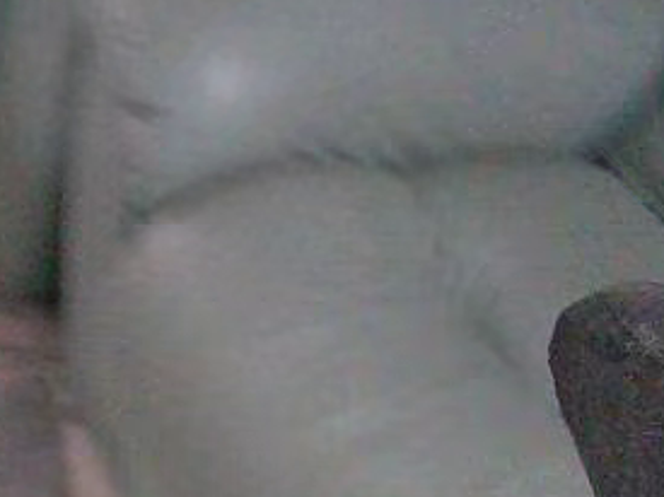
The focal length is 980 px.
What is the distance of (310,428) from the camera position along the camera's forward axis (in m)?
0.59

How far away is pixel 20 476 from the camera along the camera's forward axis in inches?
39.57

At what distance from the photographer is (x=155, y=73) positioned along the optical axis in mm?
671

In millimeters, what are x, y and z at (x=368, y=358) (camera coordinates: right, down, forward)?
(22, 69, 631)

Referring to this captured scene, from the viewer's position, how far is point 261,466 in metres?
0.59

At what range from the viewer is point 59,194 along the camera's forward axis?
0.95 metres

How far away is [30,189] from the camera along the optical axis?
97.6cm

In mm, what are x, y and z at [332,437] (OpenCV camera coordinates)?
(0, 111, 587)

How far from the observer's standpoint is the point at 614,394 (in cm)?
9.6

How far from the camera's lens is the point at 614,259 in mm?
849

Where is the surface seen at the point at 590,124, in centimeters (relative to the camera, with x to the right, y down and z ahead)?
(23.4, -11.4, 96.7)

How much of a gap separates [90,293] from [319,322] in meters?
0.26

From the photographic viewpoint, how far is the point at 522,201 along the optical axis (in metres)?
0.87
